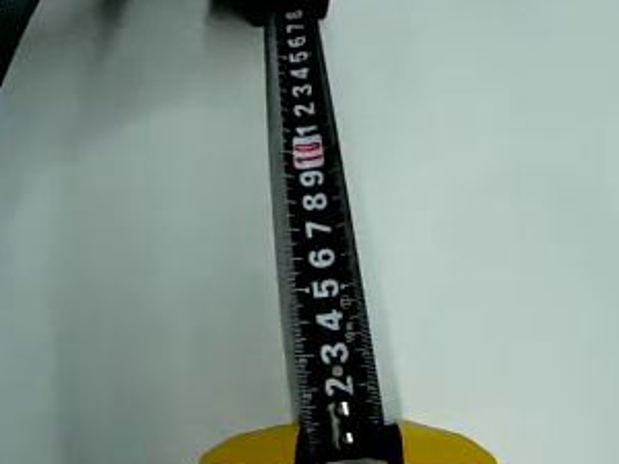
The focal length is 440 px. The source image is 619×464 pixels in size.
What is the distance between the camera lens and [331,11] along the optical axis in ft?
0.63

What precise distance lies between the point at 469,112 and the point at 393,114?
0.03 meters

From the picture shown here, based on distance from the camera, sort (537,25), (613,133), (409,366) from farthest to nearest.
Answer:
(537,25) > (613,133) > (409,366)

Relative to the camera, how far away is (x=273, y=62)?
16.9 centimetres

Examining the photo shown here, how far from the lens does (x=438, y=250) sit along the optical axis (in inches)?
5.77

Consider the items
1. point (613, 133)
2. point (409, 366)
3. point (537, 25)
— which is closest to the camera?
point (409, 366)

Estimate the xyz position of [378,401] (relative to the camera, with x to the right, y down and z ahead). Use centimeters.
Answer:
(1.8, 4.6, 11.2)

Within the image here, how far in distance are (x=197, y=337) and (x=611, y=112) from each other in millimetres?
198

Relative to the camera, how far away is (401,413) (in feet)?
0.42

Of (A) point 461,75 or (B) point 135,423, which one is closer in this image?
(B) point 135,423

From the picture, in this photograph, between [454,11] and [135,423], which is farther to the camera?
[454,11]

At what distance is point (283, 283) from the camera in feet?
0.47

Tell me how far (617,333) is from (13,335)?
0.781ft

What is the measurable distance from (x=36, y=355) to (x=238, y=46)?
0.533 feet

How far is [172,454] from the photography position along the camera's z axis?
0.429 feet

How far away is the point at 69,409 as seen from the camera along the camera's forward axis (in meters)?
0.14

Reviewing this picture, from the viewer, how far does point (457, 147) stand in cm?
16.0

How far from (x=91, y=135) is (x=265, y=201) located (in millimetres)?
93

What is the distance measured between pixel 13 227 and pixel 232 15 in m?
0.15

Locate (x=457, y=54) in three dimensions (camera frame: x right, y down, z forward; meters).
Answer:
(0.065, -0.079, 0.176)

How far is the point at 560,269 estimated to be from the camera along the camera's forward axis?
13.9 cm

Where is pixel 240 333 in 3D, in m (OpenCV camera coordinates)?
(-0.024, 0.034, 0.144)

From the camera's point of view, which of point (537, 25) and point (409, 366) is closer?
point (409, 366)
